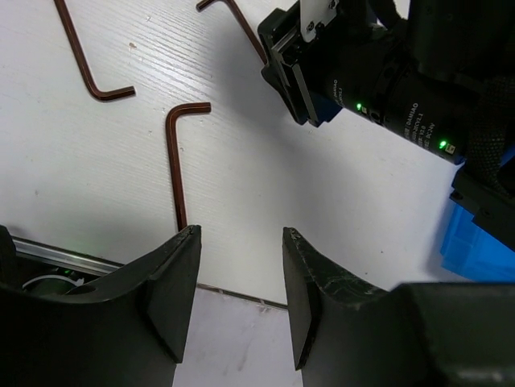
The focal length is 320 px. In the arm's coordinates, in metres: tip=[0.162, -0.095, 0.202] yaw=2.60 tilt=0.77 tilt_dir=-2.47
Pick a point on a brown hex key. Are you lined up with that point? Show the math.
Brown hex key: pixel (127, 92)
Where the gripper would land, going straight down: (189, 182)
Error right in the picture ≈ -0.055 m
Error up in the picture ≈ 0.088 m
Picture right, in the arm's axes = (cos(yaw), sin(yaw)) = (cos(2.60), sin(2.60)) = (-0.857, 0.516)
Picture up, in the arm's axes = (-sin(yaw), cos(yaw)) = (-0.516, -0.857)
Move = error right × picture right + error up × picture up = -0.055 × (-0.857, 0.516) + 0.088 × (-0.516, -0.857) = (0.002, -0.104) m
New position = tip + move = (0.162, -0.095) + (0.002, -0.104) = (0.164, -0.199) m
Distance to move = √(0.002² + (-0.104)²) = 0.104 m
Lined up (within 0.02 m)? 0.104 ≥ 0.02, so no
